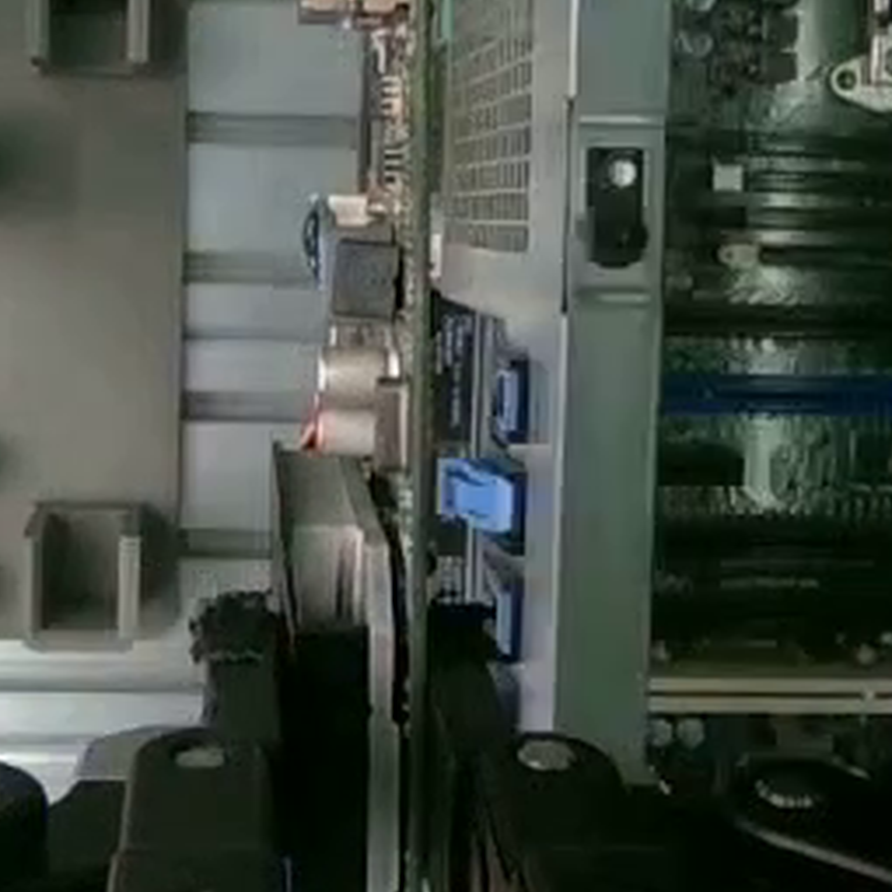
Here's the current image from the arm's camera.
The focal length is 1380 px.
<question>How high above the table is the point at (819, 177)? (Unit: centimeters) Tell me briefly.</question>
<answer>Its height is 1.6 cm.</answer>
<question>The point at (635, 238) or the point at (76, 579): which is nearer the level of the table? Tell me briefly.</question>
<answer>It's the point at (76, 579).</answer>
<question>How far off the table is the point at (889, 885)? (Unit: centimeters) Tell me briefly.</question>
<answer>It's 30.1 cm up.</answer>
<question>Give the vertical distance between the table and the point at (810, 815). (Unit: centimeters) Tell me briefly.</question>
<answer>Its height is 29.2 cm.</answer>
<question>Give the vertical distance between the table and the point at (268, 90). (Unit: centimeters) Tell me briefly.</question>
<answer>Its height is 0.0 cm.</answer>
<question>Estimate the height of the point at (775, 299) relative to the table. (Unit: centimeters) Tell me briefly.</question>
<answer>It's 1.5 cm up.</answer>
